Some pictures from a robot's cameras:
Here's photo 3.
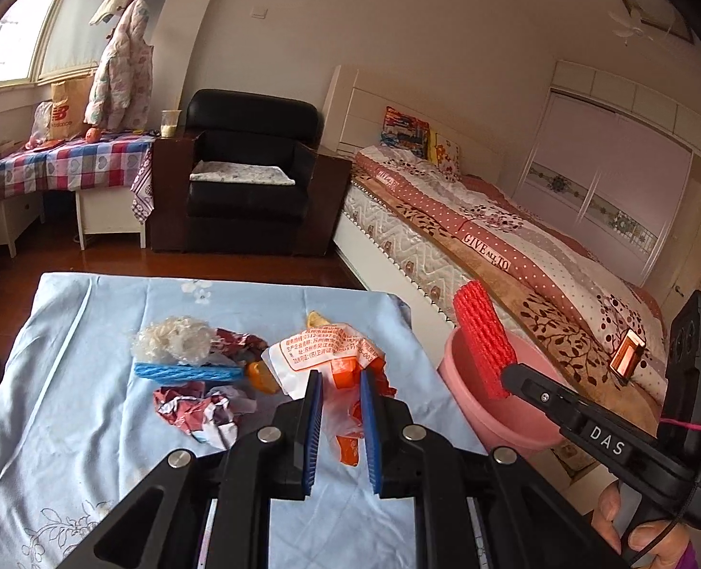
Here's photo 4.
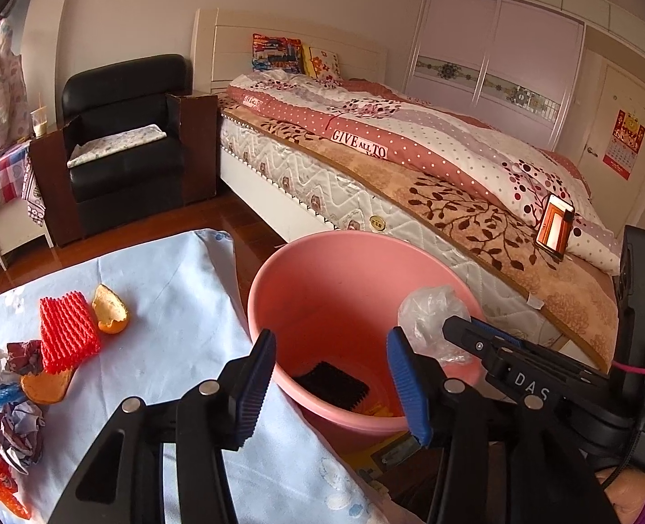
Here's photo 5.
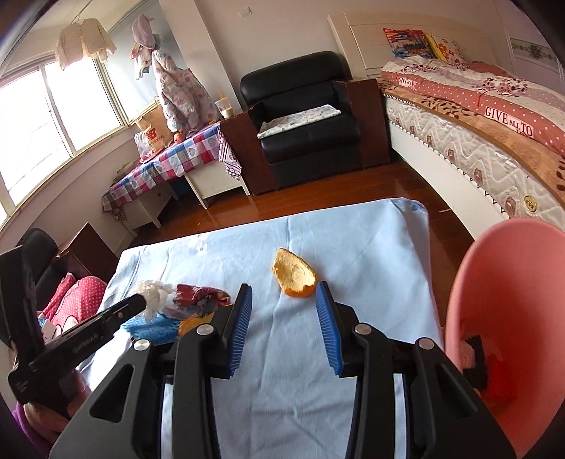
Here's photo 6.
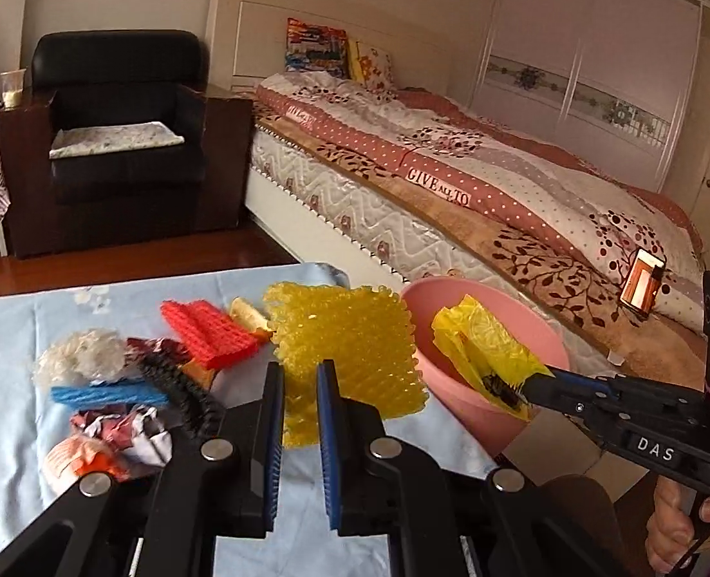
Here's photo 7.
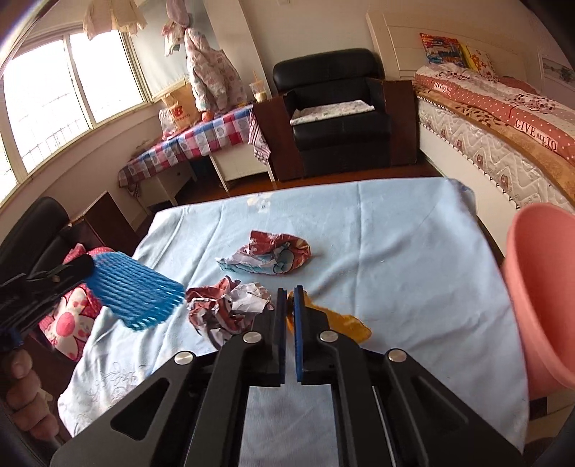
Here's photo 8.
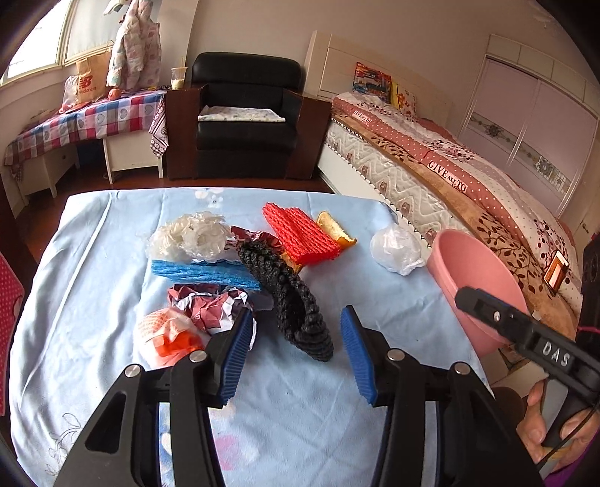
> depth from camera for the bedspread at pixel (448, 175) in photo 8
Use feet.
Looking through the camera, the bedspread at pixel (448, 175) in photo 8 is about 2.1 feet away.
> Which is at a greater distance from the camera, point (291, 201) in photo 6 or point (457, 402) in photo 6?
When point (291, 201) in photo 6 and point (457, 402) in photo 6 are compared by camera distance, the farther is point (291, 201) in photo 6.
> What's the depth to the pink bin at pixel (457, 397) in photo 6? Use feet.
The depth of the pink bin at pixel (457, 397) in photo 6 is 1.1 feet.
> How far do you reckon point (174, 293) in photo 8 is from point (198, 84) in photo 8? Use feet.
distance from point (174, 293) in photo 8 to point (198, 84) in photo 8 is roughly 5.0 feet
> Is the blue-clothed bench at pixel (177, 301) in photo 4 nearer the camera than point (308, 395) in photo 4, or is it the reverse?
When the blue-clothed bench at pixel (177, 301) in photo 4 and point (308, 395) in photo 4 are compared by distance to the camera, the closer is point (308, 395) in photo 4.
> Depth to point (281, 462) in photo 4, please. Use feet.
From where the picture was taken, point (281, 462) in photo 4 is about 0.5 feet away.
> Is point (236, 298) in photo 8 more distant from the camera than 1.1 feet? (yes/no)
no
